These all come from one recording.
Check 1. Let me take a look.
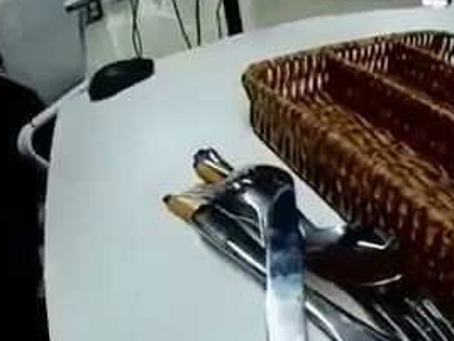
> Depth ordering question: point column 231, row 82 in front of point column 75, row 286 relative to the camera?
no
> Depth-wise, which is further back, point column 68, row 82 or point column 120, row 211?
point column 68, row 82
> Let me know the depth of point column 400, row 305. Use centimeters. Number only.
14.6
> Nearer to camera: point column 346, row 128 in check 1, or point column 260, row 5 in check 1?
point column 346, row 128 in check 1
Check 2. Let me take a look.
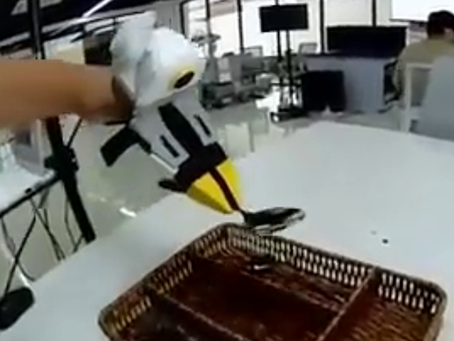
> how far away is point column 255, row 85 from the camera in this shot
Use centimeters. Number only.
598.2
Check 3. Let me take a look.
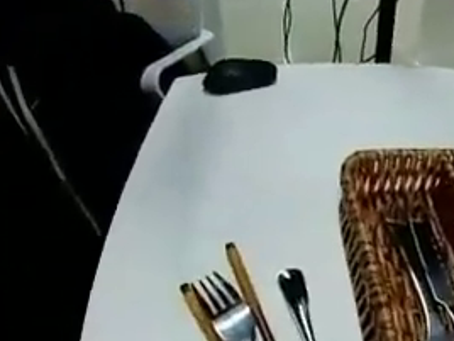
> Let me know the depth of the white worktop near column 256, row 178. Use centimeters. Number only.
33.3
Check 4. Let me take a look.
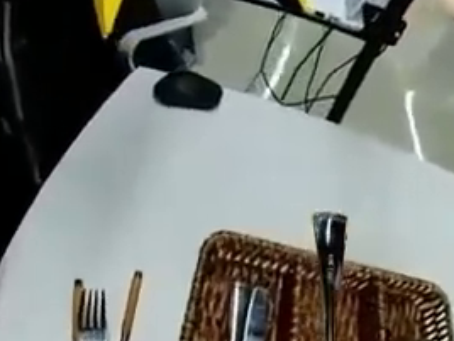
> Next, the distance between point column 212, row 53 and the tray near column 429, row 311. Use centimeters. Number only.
232.5
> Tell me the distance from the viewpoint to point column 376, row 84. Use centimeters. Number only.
265.5
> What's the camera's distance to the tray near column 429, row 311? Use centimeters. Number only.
31.3
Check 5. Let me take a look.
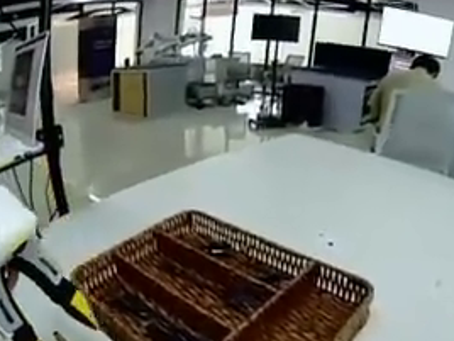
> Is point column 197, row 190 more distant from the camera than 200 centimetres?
no
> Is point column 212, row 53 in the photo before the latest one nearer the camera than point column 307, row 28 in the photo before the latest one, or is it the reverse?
point column 212, row 53 in the photo before the latest one
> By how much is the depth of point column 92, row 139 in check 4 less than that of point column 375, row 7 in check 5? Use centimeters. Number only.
458.4
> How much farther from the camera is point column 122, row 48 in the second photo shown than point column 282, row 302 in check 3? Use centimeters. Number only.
7.1
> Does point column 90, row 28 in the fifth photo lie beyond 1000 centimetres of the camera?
no
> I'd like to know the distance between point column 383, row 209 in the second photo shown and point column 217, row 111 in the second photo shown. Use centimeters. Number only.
508.4
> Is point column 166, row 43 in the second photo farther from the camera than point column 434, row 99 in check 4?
no
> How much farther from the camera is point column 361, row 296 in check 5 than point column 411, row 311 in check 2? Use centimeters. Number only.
6.7
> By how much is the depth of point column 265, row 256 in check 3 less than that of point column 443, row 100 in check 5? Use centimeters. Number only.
81.1
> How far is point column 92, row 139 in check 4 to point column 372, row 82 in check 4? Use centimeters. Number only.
263.8
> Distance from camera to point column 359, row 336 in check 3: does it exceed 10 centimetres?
yes
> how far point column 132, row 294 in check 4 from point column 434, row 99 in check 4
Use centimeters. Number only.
317.8
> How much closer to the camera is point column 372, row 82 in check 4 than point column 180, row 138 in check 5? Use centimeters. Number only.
171.9
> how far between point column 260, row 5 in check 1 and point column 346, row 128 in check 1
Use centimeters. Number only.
464.4
